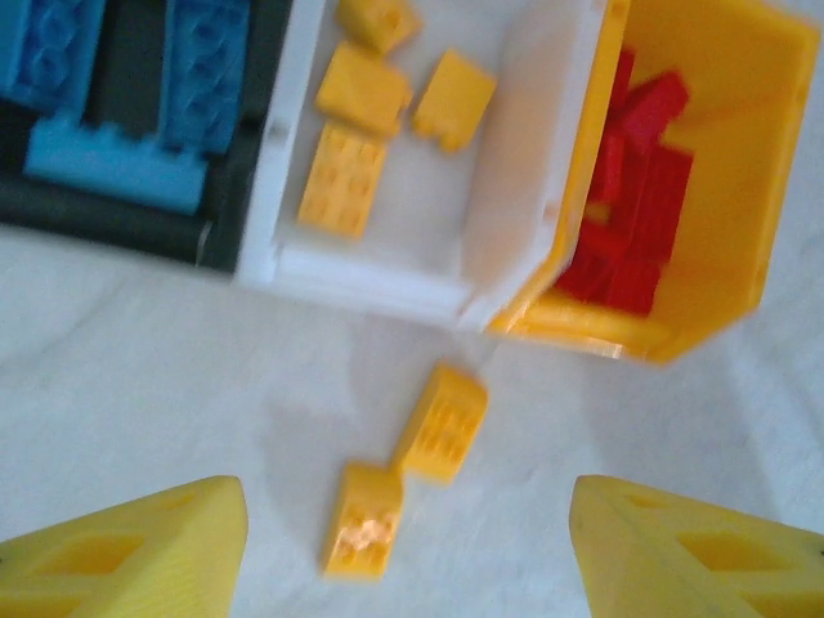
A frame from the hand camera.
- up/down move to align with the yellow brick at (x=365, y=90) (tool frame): Up by 6 centimetres
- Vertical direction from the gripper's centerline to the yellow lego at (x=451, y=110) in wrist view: Up
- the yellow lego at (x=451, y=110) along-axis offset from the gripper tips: 21 centimetres
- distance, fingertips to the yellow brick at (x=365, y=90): 20 centimetres
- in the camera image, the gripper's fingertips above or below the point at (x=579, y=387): Below
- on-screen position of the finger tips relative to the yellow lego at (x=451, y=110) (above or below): Below
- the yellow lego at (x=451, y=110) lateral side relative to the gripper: Right
